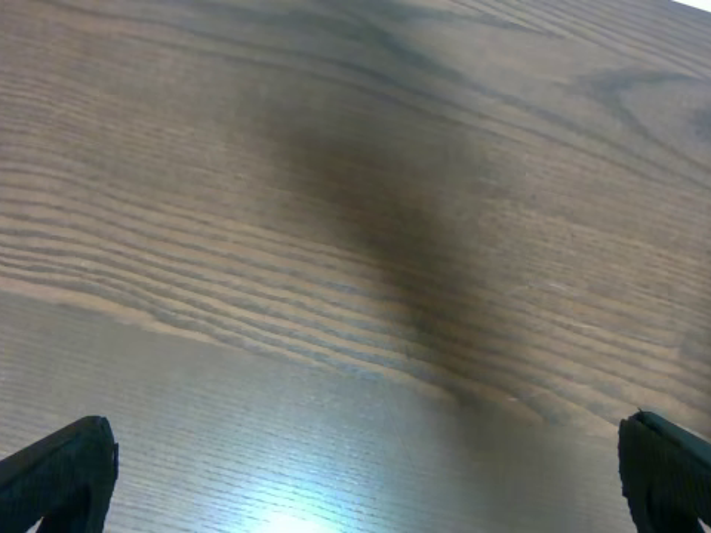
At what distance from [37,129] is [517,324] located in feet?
1.15

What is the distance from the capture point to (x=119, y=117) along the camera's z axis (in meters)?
0.34

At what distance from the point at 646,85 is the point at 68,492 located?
43.7cm

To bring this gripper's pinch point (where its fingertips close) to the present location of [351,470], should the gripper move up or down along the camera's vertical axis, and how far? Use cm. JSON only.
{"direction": "down", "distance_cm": 9.5}

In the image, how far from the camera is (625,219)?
0.34 m

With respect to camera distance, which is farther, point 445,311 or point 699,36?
point 699,36

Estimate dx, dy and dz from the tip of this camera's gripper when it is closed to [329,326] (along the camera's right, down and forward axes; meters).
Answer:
(-0.022, 0.006, 0.224)

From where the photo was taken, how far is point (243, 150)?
33.7 cm

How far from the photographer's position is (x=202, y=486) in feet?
0.98

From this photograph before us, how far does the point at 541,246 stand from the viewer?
1.103ft

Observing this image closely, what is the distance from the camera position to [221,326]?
1.035 feet

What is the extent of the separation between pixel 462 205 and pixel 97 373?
263mm

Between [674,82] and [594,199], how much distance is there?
0.418 ft

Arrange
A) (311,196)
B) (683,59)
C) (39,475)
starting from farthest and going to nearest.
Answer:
1. (683,59)
2. (311,196)
3. (39,475)

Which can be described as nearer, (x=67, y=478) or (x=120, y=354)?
(x=67, y=478)

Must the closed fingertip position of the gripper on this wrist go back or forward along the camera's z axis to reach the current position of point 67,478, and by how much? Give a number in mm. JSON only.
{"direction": "back", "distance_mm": 19}

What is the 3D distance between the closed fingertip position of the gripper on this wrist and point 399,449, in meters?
0.23

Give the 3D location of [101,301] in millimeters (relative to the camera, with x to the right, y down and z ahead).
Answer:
(-161, 22, 315)

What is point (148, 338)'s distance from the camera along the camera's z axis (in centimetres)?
31.2

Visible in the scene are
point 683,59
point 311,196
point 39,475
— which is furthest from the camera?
point 683,59

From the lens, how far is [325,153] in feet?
1.11

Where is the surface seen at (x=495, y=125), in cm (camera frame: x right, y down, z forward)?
(10.4, -10.5, 35.1)

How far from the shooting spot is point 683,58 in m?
0.37

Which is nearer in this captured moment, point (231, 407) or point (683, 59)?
point (231, 407)

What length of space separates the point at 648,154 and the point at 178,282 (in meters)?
0.35

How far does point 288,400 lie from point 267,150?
0.556 feet

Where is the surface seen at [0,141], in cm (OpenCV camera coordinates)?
(-23.3, -8.2, 33.0)
